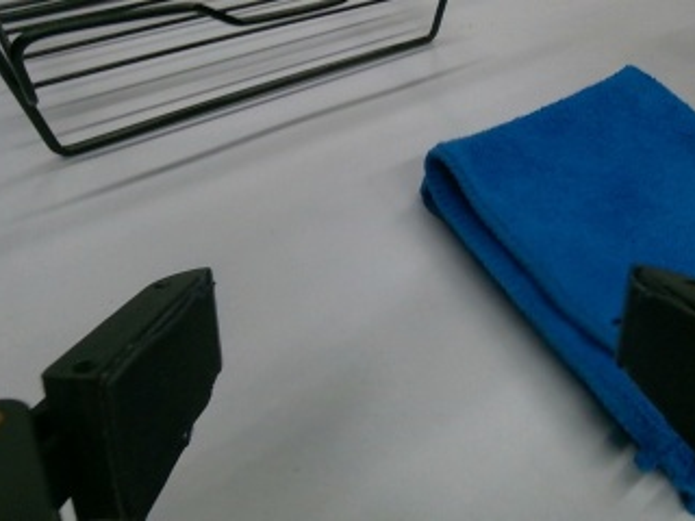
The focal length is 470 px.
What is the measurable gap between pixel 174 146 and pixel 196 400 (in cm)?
14.4

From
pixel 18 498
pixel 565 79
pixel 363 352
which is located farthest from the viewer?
pixel 565 79

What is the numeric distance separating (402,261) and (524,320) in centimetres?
4.8

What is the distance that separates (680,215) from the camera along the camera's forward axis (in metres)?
0.18

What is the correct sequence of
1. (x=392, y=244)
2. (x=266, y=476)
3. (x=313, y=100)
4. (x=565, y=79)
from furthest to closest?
(x=565, y=79) > (x=313, y=100) > (x=392, y=244) > (x=266, y=476)

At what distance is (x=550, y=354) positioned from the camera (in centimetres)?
15.8

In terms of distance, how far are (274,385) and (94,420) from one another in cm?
8.6

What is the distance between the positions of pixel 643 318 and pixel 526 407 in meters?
0.08

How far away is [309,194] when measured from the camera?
0.19m

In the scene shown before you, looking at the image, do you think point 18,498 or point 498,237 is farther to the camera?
point 498,237

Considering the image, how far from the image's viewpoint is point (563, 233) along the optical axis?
17.4 centimetres

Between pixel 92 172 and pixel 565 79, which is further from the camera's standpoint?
pixel 565 79

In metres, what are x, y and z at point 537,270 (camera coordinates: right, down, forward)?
(0.066, 0.003, 0.159)

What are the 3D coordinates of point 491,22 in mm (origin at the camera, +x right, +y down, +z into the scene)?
(87, -143, 276)

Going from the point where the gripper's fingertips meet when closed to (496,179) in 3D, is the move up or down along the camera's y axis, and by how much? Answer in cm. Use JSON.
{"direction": "up", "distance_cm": 3.9}

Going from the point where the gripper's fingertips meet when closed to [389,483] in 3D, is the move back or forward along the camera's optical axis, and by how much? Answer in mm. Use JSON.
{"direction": "forward", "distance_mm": 20}

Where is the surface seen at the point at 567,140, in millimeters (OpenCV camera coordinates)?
(98, -54, 204)

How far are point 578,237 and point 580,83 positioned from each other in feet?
0.40

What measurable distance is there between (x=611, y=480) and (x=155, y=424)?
13.2 cm

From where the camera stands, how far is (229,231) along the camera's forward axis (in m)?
0.18

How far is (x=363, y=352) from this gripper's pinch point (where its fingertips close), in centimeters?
4.9

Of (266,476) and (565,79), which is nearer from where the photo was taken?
(266,476)

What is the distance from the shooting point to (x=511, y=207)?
176 mm

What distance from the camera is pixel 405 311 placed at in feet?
0.54

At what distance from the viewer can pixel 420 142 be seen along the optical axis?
0.698ft

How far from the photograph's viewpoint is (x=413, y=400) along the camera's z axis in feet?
0.48

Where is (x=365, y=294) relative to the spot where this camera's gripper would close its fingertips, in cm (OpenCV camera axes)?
(-0.9, 0.5, 5.5)
